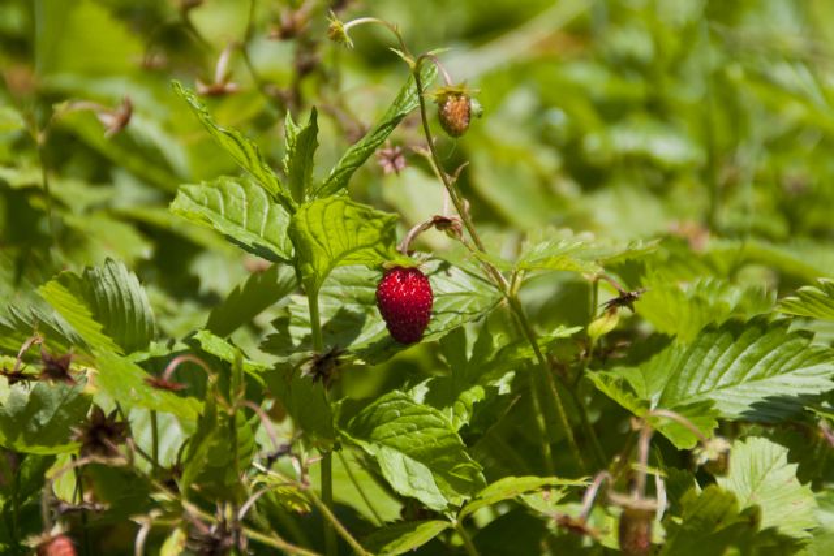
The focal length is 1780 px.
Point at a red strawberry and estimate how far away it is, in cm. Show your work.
Location: (405, 304)
Opposite edges: (402, 267), (409, 343)
Span in pixels = √((409 - 402)² + (343 - 267)²) = 76 px
Real span ≈ 1.5 cm
Depth = focal length · real span / span in pixels = 1780 · 1.5 / 76 = 35.1 cm
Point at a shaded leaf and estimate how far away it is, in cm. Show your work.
Location: (416, 451)
Opposite edges: (365, 408), (471, 495)
Span in pixels = √((471 - 365)² + (495 - 408)²) = 137 px
Real span ≈ 2.6 cm
Depth = focal length · real span / span in pixels = 1780 · 2.6 / 137 = 33.8 cm
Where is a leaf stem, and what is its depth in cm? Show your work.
Location: (494, 270)
Opposite edges: (412, 70), (584, 465)
Span in pixels = √((584 - 412)² + (465 - 70)²) = 431 px
Real span ≈ 8.6 cm
Depth = focal length · real span / span in pixels = 1780 · 8.6 / 431 = 35.5 cm
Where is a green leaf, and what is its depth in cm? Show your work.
Location: (364, 313)
Opposite edges: (265, 341), (497, 292)
Span in pixels = √((497 - 265)² + (341 - 292)²) = 237 px
Real span ≈ 4.9 cm
Depth = focal length · real span / span in pixels = 1780 · 4.9 / 237 = 36.8 cm
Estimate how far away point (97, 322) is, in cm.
35.0
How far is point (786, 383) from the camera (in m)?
0.359
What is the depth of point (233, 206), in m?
0.353
